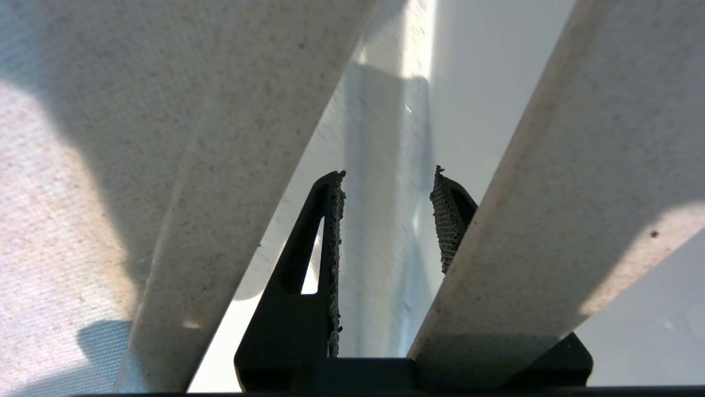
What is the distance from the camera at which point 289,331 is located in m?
0.074
